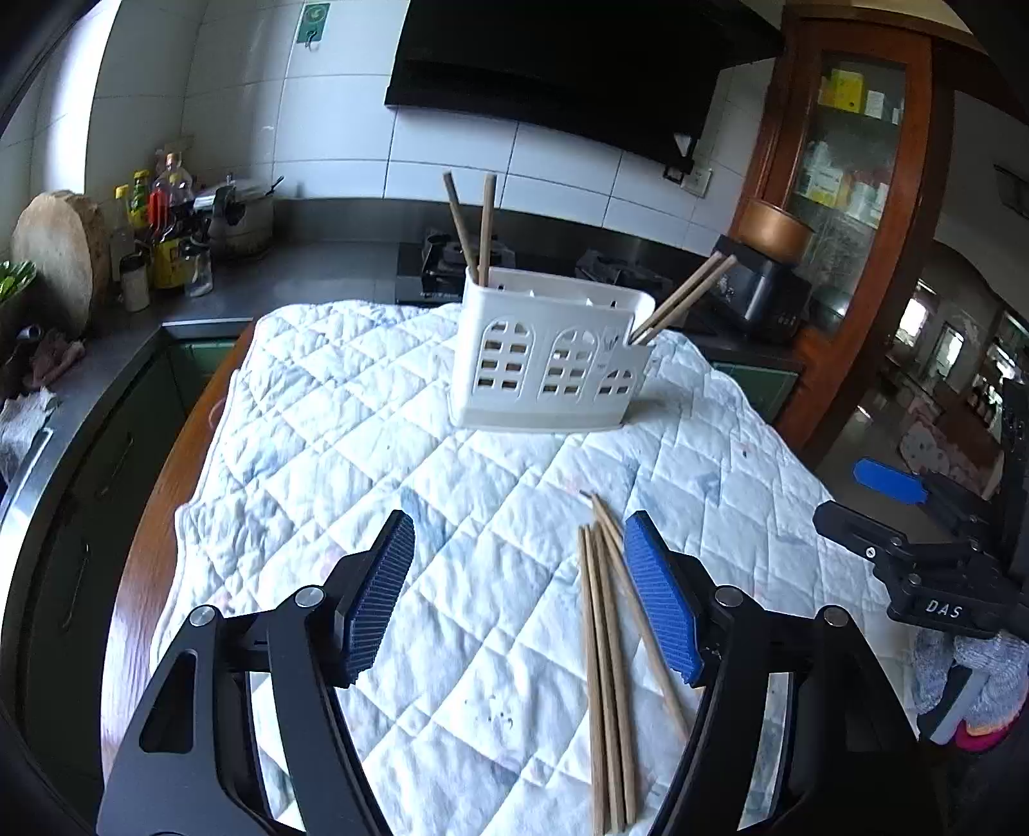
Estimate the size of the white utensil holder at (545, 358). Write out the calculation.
Actual size ≈ 15.6 cm
Opposite edges: (542, 431), (563, 277)
Apparent size = √((563 − 542)² + (431 − 277)²) = 155 px
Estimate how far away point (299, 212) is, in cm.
83.6
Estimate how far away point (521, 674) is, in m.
0.207
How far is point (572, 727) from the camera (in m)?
0.183
